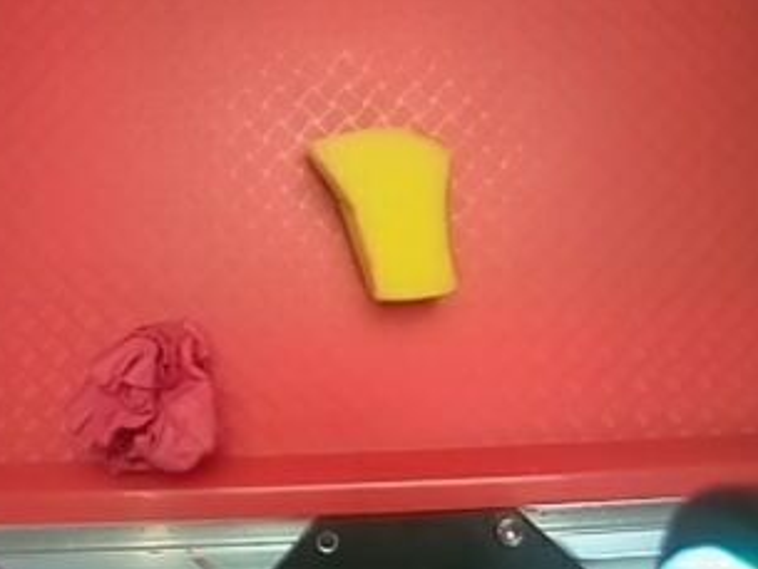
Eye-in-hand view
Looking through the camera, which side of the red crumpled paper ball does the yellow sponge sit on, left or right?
right
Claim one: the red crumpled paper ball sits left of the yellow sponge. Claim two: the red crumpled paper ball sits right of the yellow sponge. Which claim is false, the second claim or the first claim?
the second claim
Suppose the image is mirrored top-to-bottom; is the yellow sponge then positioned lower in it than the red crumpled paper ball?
yes
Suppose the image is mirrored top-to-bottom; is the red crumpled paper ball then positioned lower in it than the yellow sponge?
no
